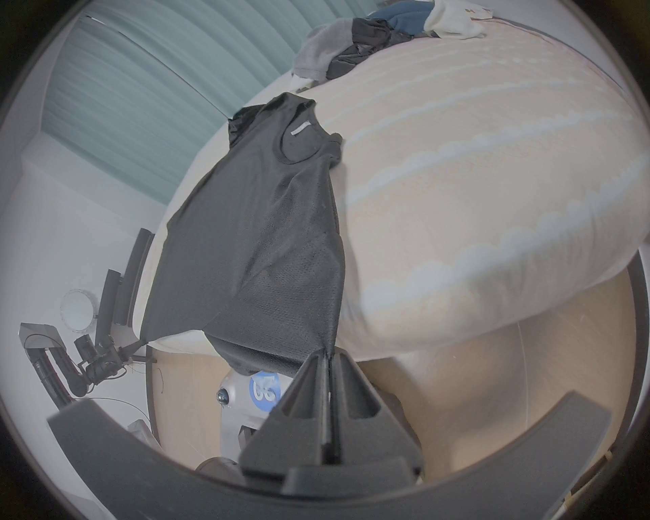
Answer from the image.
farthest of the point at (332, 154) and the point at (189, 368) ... point at (189, 368)
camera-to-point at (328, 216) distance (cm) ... 12.3
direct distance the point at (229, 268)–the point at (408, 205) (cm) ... 19.7
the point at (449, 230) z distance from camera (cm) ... 8.6
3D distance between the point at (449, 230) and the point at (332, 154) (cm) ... 12.1
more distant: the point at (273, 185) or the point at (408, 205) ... point at (273, 185)
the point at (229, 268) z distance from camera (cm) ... 19.6
